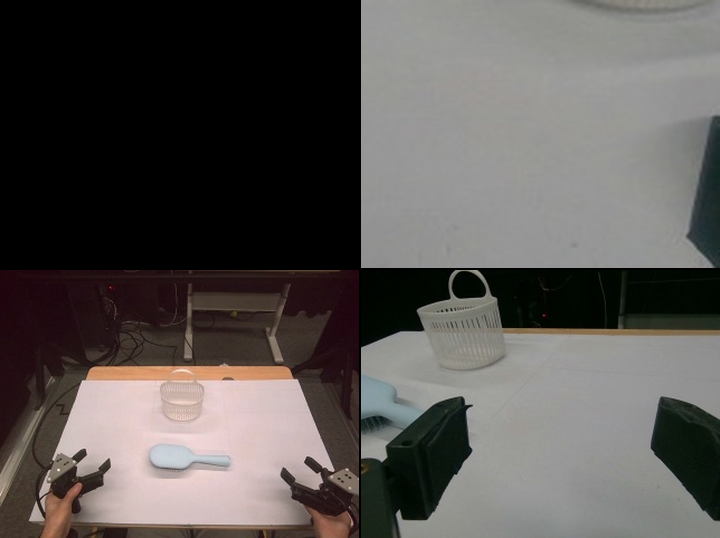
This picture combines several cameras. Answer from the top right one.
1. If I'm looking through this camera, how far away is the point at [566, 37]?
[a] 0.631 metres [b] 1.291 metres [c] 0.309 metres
[c] 0.309 metres
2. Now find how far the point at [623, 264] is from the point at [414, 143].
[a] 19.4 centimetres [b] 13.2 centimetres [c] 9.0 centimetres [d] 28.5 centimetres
[c] 9.0 centimetres
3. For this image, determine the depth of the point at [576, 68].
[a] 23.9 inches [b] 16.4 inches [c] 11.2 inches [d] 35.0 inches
[c] 11.2 inches
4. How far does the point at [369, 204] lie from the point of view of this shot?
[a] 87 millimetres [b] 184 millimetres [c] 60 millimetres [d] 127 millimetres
[b] 184 millimetres
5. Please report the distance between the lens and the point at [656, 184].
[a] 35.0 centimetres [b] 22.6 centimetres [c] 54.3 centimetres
[b] 22.6 centimetres
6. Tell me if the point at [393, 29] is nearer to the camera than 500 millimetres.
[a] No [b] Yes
[b] Yes
